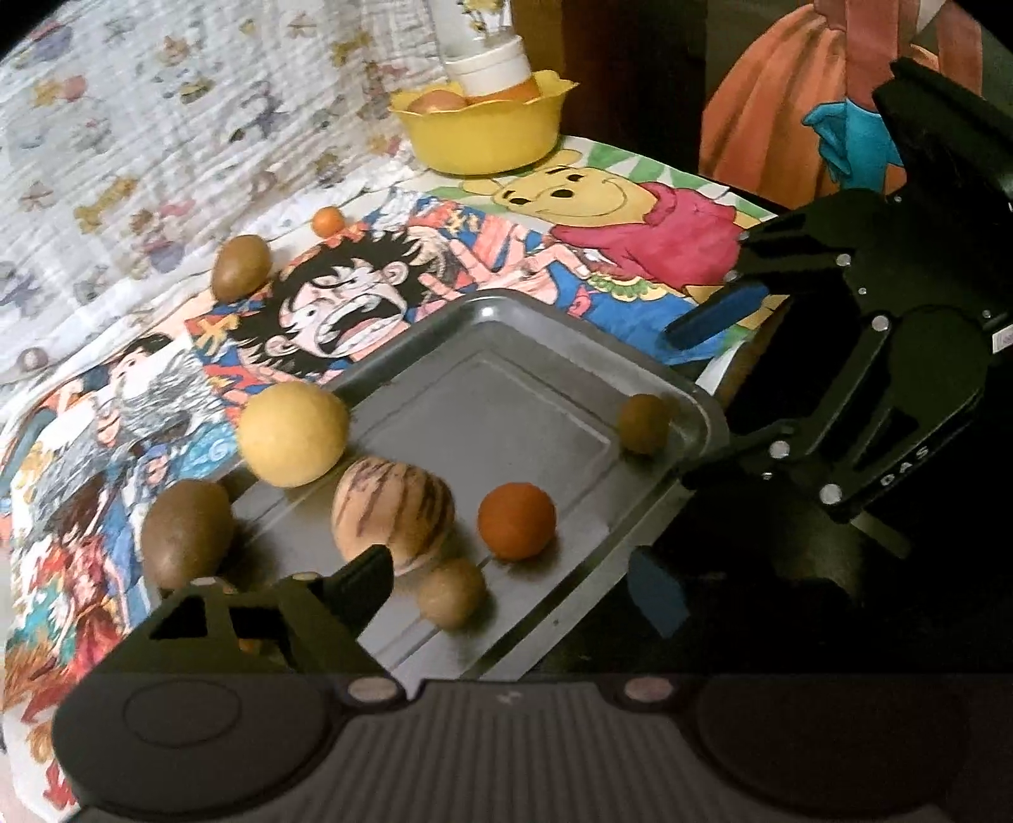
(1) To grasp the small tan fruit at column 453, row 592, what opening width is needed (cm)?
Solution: About 2.6 cm
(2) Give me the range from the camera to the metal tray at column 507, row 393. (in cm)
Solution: About 27.3 cm
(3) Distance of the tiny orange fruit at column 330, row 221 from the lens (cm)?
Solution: About 41.3 cm
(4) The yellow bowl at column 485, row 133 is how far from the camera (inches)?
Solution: About 16.0 in
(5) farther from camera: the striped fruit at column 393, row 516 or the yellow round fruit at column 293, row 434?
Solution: The yellow round fruit
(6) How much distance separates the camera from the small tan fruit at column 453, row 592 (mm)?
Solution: About 178 mm
